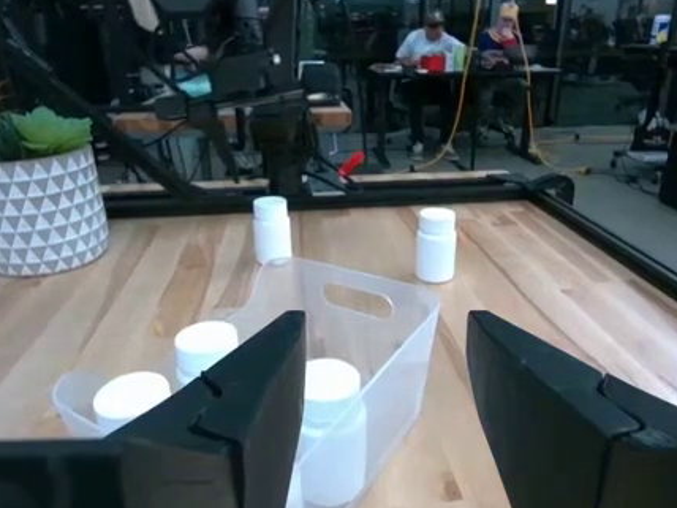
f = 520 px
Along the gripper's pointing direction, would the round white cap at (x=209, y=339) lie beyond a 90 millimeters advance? Yes.
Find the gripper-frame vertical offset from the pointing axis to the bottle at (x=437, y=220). Down by 92 millimeters.
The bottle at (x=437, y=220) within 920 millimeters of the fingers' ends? Yes.
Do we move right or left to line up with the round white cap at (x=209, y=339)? Left.
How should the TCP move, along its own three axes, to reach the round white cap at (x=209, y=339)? Left by 91 millimeters / down by 94 millimeters / forward by 164 millimeters.
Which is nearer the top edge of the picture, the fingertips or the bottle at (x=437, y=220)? The bottle at (x=437, y=220).
